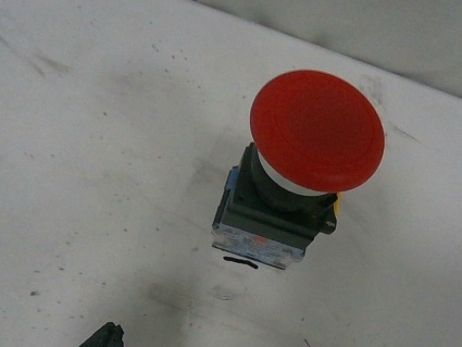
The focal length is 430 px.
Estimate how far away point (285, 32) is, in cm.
22.9
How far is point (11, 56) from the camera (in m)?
0.189
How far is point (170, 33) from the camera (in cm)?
21.4
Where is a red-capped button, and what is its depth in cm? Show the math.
Position in the image: (316, 129)
Edges: (269, 83), (366, 180)
Apparent size = sqrt((366 - 269)^2 + (180 - 83)^2) = 137 px
Real size ≈ 3.7 cm
Distance from the camera = focal length * real size / apparent size = 430 * 3.7 / 137 = 11.6 cm
